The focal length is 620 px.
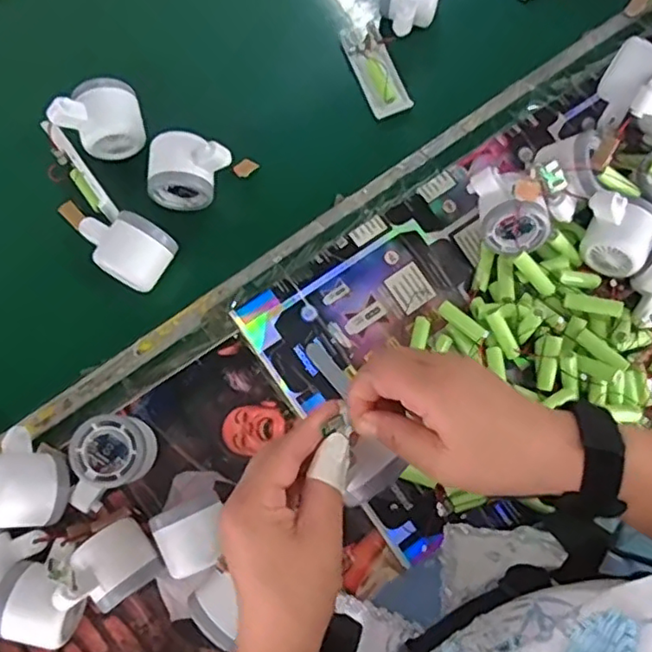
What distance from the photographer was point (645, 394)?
0.545m

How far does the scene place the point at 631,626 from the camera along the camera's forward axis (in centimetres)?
19.4

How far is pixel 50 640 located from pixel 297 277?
0.359m

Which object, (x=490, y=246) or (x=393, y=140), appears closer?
(x=490, y=246)

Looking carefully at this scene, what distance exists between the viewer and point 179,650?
1.705ft

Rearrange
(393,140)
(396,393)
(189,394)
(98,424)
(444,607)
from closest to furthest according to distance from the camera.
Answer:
(396,393)
(444,607)
(98,424)
(189,394)
(393,140)

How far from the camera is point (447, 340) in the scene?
558 mm

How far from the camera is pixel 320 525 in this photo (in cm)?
31.5

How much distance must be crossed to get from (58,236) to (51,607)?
328 millimetres

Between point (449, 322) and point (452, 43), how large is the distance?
0.294m

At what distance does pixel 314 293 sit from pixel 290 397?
0.099m

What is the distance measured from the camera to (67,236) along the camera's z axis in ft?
1.989

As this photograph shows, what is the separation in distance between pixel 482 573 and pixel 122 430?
302 millimetres

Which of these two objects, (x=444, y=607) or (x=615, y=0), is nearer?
(x=444, y=607)

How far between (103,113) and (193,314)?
0.660ft

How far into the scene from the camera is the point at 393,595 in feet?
1.369

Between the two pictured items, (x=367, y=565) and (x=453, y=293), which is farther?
(x=453, y=293)

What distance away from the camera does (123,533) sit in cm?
50.9

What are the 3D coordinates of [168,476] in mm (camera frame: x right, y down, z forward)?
(-139, 133, 551)

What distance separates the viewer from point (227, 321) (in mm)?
576

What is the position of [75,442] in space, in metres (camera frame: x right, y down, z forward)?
(-0.202, 0.094, 0.507)

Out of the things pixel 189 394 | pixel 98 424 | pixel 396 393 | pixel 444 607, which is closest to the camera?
pixel 396 393

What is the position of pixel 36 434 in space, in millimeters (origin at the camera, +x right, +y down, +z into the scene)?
(-256, 97, 558)
